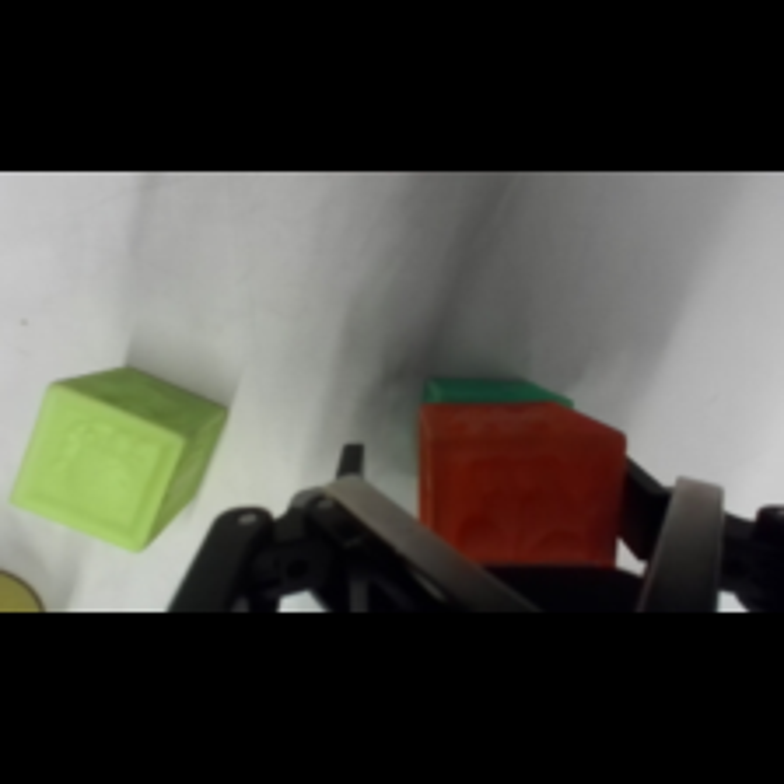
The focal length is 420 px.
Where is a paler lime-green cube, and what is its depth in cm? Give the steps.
Pixel: (117, 456)
Edge pixels: (87, 529), (148, 377)
Apparent size = √((148 - 87)² + (529 - 377)²) = 164 px
Physical size ≈ 6.9 cm
Depth = focal length × physical size / apparent size = 420 × 6.9 / 164 = 17.7 cm
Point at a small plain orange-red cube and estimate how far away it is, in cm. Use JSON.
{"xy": [540, 484], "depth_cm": 12.2}
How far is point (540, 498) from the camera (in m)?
0.123
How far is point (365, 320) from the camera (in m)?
0.209
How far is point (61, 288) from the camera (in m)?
0.202
